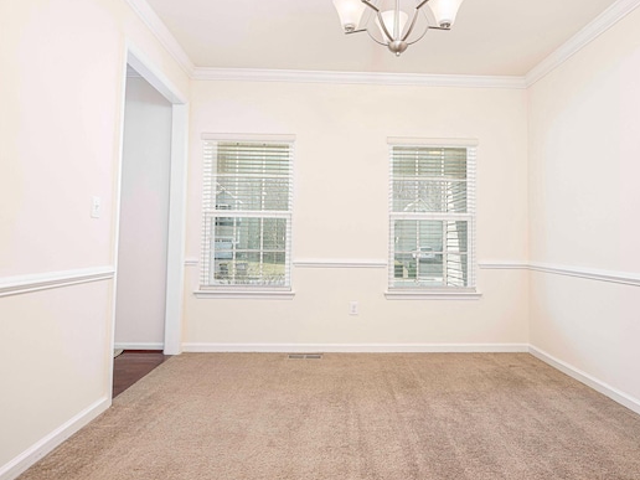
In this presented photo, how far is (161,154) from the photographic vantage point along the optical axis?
13.8ft

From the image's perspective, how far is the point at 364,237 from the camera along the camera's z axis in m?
4.06

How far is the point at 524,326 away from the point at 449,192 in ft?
4.92

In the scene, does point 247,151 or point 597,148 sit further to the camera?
point 247,151

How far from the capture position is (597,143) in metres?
2.93

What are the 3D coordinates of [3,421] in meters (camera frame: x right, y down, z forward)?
(-1.31, 0.75, 1.86)

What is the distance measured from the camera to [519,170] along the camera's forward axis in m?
4.02

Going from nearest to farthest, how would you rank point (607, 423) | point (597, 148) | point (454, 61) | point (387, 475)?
point (387, 475) < point (607, 423) < point (597, 148) < point (454, 61)

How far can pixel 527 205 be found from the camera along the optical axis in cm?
401

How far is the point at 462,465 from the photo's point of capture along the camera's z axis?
1.98m

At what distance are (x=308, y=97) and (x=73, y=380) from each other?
299cm

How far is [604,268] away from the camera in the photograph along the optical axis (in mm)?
2870

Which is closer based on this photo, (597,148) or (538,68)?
(597,148)

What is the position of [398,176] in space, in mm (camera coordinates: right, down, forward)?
(790, -633, 4117)

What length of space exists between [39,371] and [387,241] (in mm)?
2858

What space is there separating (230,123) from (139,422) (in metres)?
2.70

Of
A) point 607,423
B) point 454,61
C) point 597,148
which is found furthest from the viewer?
point 454,61

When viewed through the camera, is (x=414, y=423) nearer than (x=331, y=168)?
Yes

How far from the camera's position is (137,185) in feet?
13.9

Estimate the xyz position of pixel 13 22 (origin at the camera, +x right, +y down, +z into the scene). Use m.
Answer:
(-1.29, -0.92, 1.82)

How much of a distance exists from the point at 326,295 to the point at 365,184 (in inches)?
45.1

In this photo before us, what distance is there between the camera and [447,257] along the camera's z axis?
4143mm

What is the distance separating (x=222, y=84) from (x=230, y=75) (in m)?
0.12
